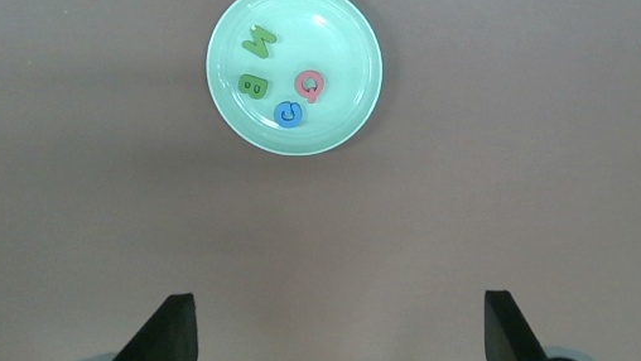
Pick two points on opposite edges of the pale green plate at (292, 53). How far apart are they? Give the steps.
Actual size ≈ 19.7 cm
Opposite edges: (207, 68), (381, 68)
Size in the image = 381 − 207 = 174 px
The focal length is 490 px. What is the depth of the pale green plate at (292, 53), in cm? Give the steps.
Distance = focal length × actual size ÷ size in the image = 490 × 19.7 ÷ 174 = 55.5 cm
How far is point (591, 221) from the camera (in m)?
0.62
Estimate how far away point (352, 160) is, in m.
0.60
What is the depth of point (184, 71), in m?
0.58
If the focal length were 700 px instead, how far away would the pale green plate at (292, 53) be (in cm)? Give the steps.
Distance = focal length × actual size ÷ size in the image = 700 × 19.7 ÷ 174 = 79.3 cm
